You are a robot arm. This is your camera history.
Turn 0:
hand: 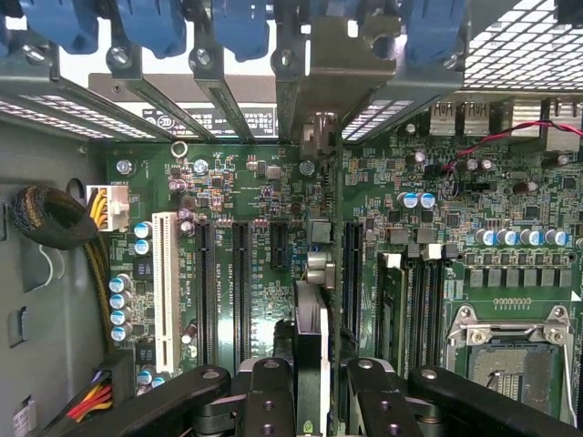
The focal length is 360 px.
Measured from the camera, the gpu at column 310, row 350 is 11.1 cm away.
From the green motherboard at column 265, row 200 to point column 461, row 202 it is 11.0 cm.
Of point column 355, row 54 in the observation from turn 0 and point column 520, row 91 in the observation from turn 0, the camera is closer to point column 355, row 54 in the observation from turn 0.
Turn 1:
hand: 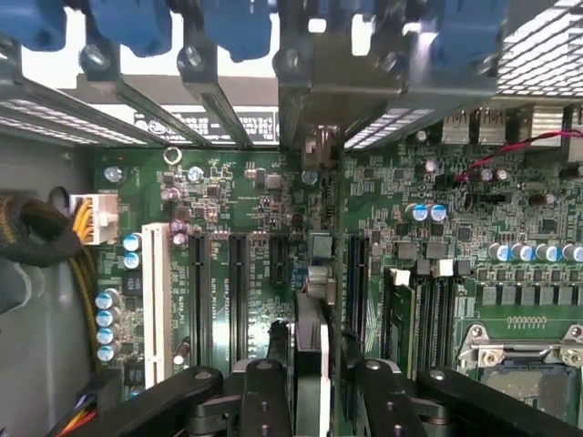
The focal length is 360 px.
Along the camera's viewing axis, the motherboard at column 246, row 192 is 18.5 cm out.
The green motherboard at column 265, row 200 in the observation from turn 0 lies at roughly 19.9 cm from the camera.
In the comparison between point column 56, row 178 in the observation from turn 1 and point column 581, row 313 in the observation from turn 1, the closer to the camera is point column 56, row 178 in the observation from turn 1.
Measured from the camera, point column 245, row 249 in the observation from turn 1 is 18.6 cm away.
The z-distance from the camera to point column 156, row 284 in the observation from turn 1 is 17.6 cm.
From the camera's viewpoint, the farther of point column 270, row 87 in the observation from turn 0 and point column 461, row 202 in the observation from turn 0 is point column 461, row 202 in the observation from turn 0.
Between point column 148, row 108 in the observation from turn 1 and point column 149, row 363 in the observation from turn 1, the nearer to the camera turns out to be point column 148, row 108 in the observation from turn 1.
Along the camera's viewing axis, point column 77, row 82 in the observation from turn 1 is 8.1 cm out.
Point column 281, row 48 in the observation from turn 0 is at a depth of 8.8 cm.
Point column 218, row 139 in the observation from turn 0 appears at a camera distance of 19.1 cm.
